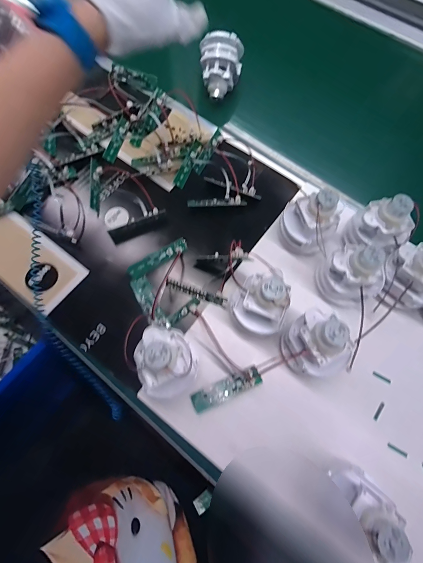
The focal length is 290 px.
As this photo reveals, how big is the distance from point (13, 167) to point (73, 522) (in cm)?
29.1

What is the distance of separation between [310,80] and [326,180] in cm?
31.4

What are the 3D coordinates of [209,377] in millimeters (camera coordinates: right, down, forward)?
(-2, 115, 344)

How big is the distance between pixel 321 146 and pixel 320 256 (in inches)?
30.31

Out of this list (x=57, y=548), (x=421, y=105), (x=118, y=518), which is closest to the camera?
(x=57, y=548)

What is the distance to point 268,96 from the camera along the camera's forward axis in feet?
3.18

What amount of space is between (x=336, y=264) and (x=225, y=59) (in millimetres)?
371

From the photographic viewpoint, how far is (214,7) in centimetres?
87.1

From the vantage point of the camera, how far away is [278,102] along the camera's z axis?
97.3cm

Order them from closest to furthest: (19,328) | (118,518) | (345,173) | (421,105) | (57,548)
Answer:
(57,548)
(118,518)
(19,328)
(421,105)
(345,173)

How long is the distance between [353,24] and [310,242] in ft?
2.73

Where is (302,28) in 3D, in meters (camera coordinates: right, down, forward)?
(0.267, -0.741, 0.845)

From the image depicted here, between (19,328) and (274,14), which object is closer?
(19,328)

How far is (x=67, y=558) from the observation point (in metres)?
0.21

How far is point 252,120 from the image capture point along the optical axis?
1.02m

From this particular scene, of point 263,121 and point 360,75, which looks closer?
point 360,75

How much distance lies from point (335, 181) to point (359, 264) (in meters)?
0.82

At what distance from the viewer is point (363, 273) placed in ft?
1.04

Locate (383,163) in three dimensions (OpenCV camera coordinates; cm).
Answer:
(54.6, -37.5, 91.8)

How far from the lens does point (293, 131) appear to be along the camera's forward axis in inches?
39.26

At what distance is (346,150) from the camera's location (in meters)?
0.96

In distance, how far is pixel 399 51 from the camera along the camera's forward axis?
77.5 centimetres

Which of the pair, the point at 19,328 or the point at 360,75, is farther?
the point at 360,75
